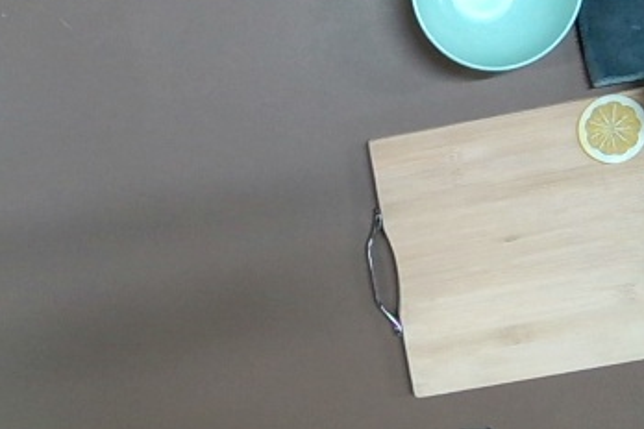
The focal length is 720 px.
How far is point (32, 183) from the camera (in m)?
0.637
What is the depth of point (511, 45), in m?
0.583
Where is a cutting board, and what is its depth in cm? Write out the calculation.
Position in the image: (530, 245)
Opposite edges: (558, 105), (603, 364)
Apparent size = sqrt((603 - 558)**2 + (364 - 105)**2) = 263 px
True size ~ 23.4 cm
Distance = focal length * true size / apparent size = 720 * 23.4 / 263 = 64.1 cm
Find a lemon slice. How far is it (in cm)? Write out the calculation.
Position in the image: (613, 124)
Opposite edges: (588, 153), (638, 103)
Apparent size = sqrt((638 - 588)**2 + (153 - 103)**2) = 71 px
True size ~ 5.8 cm
Distance = focal length * true size / apparent size = 720 * 5.8 / 71 = 58.8 cm
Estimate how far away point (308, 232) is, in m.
0.634
